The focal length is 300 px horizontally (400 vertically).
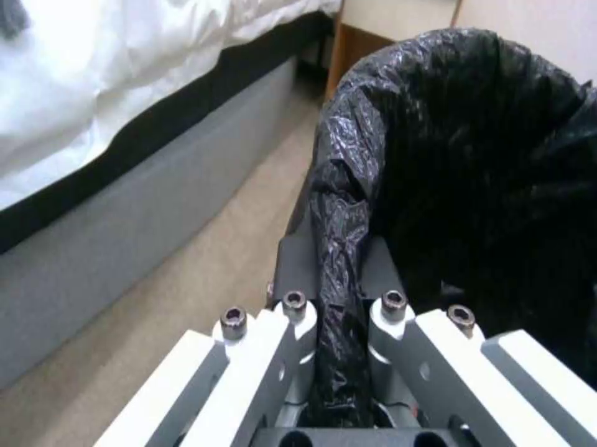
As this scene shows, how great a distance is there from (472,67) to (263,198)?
0.727 m

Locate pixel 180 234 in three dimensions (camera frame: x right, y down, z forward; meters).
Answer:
(-0.260, 0.015, 0.663)

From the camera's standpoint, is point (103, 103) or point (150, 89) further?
point (150, 89)

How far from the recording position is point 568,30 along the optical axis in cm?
116.0

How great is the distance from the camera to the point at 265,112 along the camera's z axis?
3.022 feet

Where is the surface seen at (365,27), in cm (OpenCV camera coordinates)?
(24.2, -55.1, 112.1)

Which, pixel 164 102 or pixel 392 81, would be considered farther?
pixel 164 102

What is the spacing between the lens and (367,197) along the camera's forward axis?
0.113 m

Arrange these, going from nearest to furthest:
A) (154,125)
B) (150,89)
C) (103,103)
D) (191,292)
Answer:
(103,103) → (150,89) → (154,125) → (191,292)

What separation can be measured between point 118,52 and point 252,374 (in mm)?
376

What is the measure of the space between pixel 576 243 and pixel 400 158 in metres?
0.128

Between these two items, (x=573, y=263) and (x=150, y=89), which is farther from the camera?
(x=150, y=89)

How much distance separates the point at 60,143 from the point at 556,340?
441 millimetres

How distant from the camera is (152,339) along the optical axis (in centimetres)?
53.2

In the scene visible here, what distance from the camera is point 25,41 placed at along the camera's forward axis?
0.250 meters

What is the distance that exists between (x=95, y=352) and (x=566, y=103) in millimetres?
624

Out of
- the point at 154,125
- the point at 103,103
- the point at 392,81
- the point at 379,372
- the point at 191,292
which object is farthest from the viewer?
the point at 191,292

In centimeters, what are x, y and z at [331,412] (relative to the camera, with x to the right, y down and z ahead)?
(0.9, 4.2, 9.2)

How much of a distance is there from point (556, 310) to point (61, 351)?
2.089 feet

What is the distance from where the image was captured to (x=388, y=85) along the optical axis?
0.134 m

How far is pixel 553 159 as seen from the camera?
178mm

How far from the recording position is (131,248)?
0.547m

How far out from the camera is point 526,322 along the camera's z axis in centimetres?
20.9
